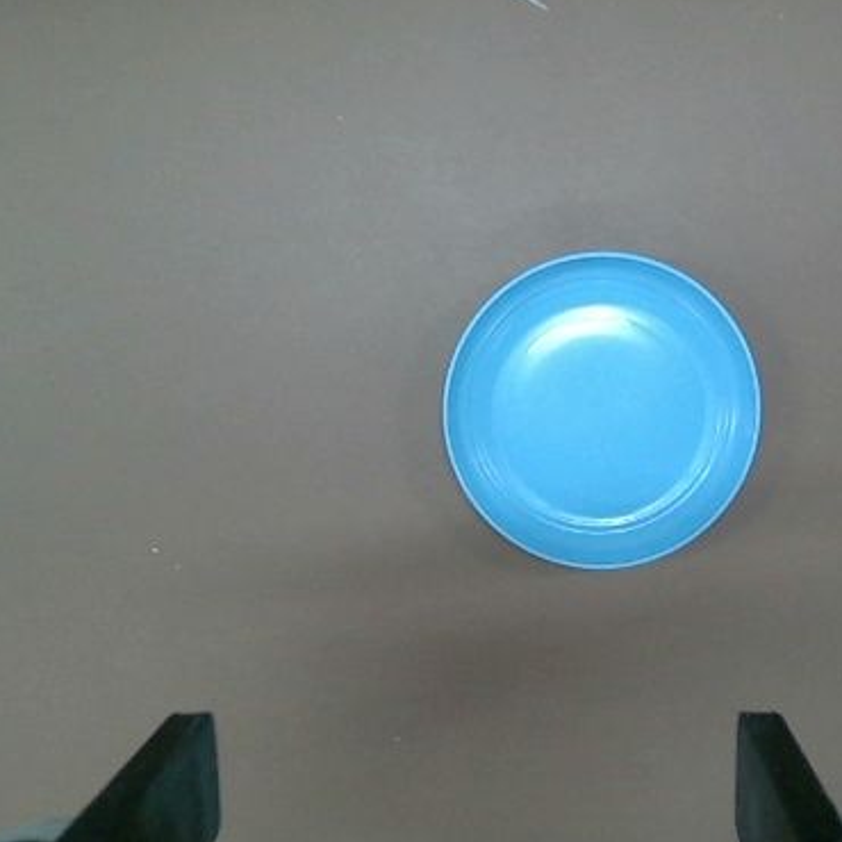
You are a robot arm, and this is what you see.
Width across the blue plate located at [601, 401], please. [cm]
20
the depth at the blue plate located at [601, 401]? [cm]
56
